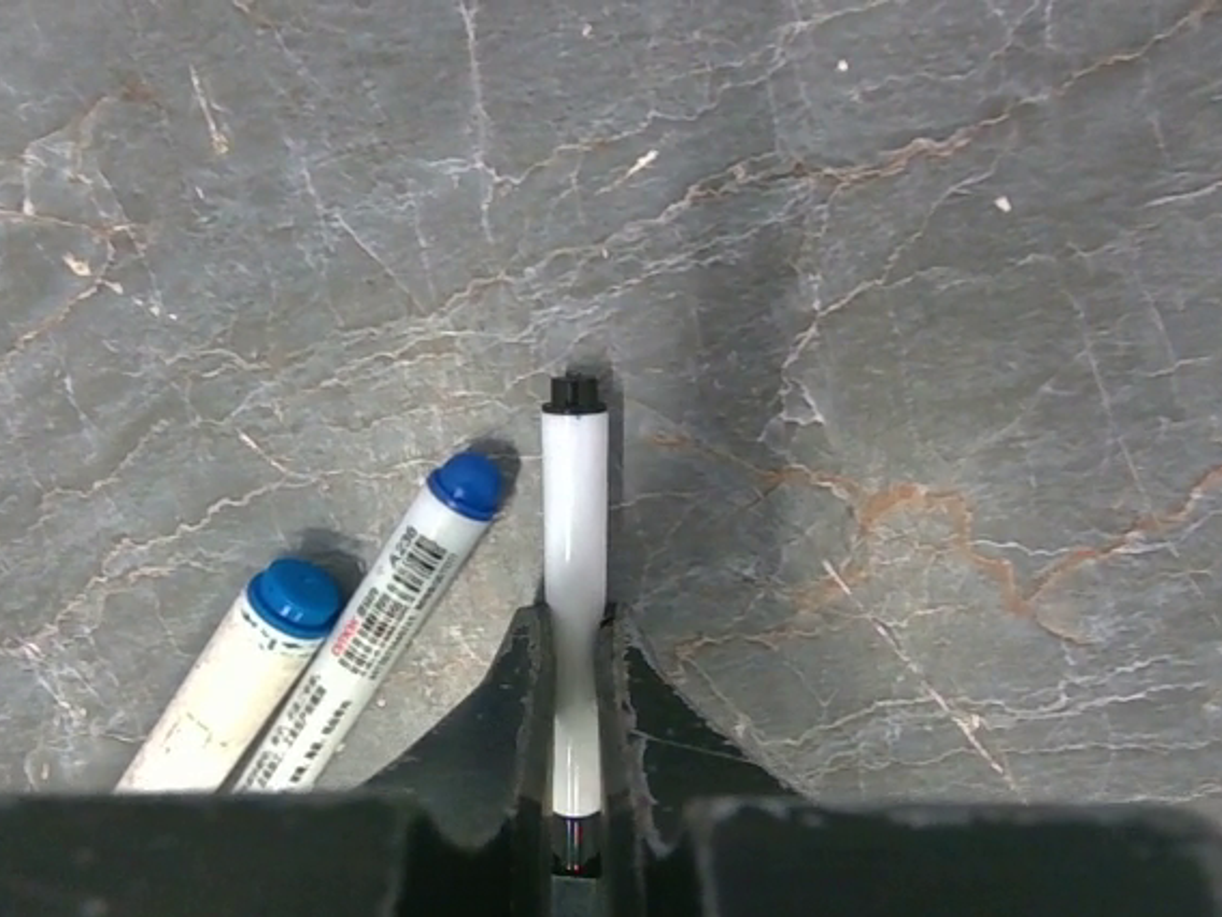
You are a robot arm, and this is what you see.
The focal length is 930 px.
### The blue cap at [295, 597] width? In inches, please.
0.6

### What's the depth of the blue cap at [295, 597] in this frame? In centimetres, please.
14.6

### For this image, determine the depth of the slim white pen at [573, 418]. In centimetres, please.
13.6

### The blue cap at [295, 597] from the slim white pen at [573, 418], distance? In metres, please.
0.053

